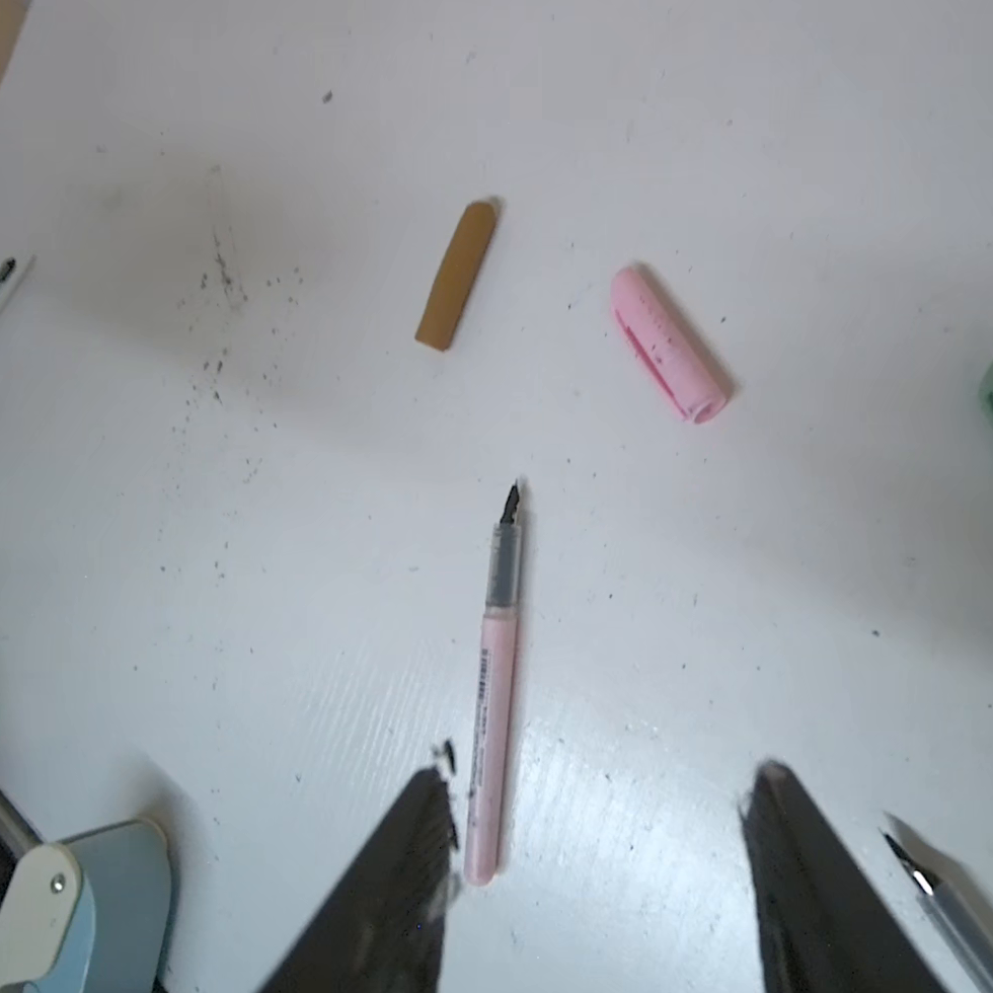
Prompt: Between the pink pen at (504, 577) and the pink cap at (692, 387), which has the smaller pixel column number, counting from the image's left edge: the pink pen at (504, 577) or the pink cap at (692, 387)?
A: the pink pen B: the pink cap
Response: A

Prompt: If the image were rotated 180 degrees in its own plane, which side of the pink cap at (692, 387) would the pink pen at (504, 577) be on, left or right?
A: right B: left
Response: A

